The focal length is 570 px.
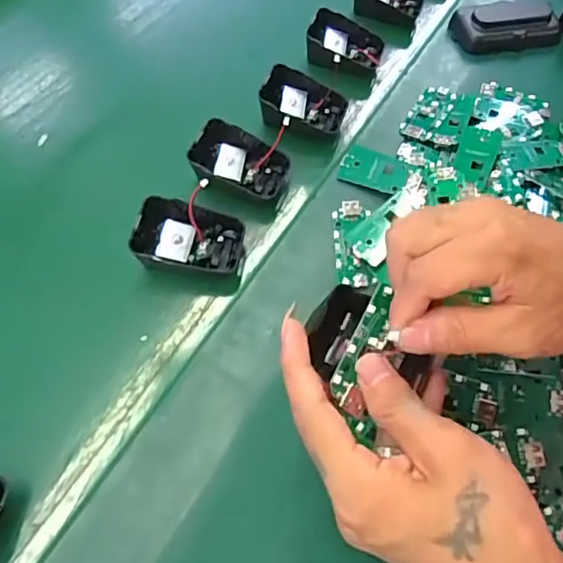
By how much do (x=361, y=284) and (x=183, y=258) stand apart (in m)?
0.122

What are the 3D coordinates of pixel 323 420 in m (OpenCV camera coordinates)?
(0.023, 0.055, 0.267)

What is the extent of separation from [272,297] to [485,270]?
177 millimetres

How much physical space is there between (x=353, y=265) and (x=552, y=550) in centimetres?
20.8

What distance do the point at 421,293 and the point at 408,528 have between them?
0.092 metres

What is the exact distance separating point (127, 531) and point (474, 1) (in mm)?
502

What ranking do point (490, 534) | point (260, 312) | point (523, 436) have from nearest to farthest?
point (490, 534), point (523, 436), point (260, 312)

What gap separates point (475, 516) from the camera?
244 mm

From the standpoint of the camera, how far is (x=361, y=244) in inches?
15.96

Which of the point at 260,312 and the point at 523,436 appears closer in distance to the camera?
the point at 523,436

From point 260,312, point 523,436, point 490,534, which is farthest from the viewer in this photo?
point 260,312

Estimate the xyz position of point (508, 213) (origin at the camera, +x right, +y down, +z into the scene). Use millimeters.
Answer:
(111, -33, 260)

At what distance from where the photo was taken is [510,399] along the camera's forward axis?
0.352 meters

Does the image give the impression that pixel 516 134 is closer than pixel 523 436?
No

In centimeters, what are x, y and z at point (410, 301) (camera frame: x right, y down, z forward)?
(6.3, 0.7, 27.1)

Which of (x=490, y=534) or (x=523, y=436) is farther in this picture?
(x=523, y=436)

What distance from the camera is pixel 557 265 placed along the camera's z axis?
0.252 metres

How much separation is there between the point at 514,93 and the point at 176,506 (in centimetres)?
39.6

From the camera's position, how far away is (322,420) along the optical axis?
26.7 cm

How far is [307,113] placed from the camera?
18.06 inches

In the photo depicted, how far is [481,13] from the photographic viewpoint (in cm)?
46.4

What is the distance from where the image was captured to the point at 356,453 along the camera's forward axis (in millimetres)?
264

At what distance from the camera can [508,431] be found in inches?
13.95
